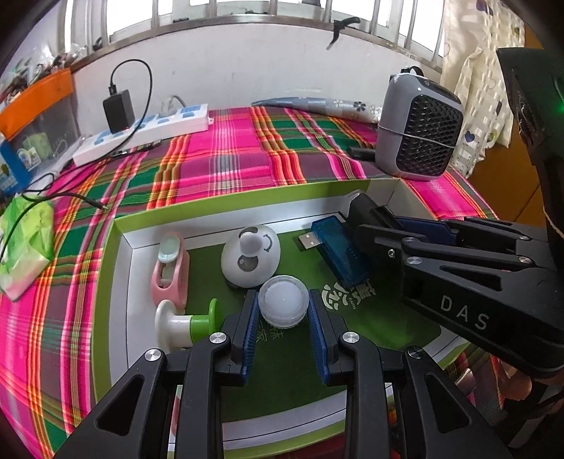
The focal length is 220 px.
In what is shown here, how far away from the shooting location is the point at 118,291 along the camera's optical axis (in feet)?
0.363

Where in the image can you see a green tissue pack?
[25, 243]

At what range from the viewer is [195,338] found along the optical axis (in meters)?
0.090

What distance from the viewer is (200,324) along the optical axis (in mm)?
93

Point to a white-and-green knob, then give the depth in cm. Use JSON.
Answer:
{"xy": [186, 323], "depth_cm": 9.3}

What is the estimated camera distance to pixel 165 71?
338 mm

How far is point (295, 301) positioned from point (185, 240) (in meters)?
0.094

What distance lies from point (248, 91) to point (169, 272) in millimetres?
502

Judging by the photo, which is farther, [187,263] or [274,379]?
[187,263]

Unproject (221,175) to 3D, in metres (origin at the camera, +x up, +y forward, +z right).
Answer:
(0.066, 0.208, -0.061)

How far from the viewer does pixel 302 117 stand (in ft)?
1.110

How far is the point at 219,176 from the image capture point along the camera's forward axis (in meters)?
0.208

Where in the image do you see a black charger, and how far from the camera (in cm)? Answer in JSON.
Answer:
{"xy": [119, 112], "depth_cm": 22.1}

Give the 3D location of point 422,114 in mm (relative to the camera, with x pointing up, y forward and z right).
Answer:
(130, 163, 147)

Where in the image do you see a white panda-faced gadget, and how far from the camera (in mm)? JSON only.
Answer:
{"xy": [250, 255], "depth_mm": 125}

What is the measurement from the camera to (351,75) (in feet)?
1.451

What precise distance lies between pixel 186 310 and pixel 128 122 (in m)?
0.321

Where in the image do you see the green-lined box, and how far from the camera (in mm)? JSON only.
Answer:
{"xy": [119, 268], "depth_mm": 118}

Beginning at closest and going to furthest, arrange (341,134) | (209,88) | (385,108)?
(385,108)
(341,134)
(209,88)

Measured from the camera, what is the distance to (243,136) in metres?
0.275

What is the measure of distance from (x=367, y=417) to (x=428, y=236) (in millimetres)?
119

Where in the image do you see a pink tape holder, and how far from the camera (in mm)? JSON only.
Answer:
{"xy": [169, 272], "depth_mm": 117}

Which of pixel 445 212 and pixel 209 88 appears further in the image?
pixel 209 88
